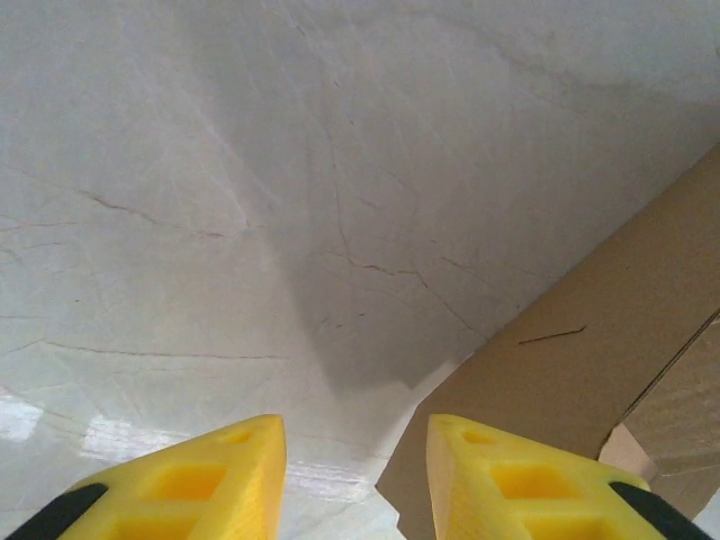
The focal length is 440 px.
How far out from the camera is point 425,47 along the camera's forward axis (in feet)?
0.650

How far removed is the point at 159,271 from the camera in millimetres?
165

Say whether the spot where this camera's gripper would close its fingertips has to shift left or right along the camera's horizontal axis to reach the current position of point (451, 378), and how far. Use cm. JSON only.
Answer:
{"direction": "right", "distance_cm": 4.8}

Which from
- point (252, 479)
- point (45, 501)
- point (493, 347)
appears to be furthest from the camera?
point (493, 347)

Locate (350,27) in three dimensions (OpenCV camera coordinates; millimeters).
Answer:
(-1, -102, 183)

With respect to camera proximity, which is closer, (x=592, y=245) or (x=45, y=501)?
(x=45, y=501)

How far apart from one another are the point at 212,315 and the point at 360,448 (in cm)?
9.6

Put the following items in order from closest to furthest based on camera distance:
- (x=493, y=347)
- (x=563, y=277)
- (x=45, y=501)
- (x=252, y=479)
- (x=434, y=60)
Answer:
1. (x=252, y=479)
2. (x=45, y=501)
3. (x=434, y=60)
4. (x=493, y=347)
5. (x=563, y=277)

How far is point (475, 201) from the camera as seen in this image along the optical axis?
0.220m

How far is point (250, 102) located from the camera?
171 millimetres

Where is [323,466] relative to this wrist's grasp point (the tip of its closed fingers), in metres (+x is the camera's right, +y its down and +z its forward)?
(-0.015, 0.055, 0.111)

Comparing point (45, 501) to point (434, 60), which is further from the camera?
point (434, 60)

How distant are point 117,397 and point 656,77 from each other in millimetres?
331

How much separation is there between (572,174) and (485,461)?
0.218 meters

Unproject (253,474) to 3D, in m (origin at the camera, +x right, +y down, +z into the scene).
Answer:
(-0.015, 0.031, 0.067)

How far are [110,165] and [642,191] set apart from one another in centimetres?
28.9

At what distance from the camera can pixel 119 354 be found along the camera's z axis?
0.536 feet

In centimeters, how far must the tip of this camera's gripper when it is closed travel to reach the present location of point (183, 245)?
10.9

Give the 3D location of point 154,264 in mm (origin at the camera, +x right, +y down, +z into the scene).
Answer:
(-74, -2, 164)

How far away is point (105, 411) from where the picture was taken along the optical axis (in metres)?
0.164

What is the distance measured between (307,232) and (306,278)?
0.064 feet

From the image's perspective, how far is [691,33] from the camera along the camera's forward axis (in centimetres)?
27.0

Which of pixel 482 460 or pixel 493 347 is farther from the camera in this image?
pixel 493 347

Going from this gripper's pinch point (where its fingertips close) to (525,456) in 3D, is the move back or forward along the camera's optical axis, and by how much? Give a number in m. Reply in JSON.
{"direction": "back", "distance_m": 0.021}

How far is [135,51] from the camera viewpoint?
15.3 centimetres

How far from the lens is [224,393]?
181 millimetres

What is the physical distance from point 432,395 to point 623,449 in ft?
0.452
